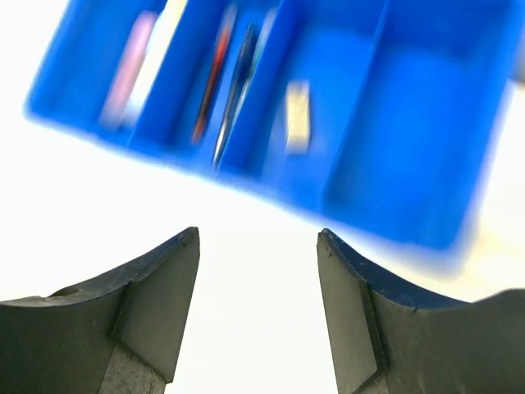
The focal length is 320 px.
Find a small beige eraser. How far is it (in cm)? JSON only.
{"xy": [298, 90], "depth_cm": 30.6}
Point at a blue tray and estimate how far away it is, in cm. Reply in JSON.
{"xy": [405, 74], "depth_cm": 29.9}
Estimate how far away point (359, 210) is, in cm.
28.9
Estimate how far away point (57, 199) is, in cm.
34.2
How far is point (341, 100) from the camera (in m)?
0.305
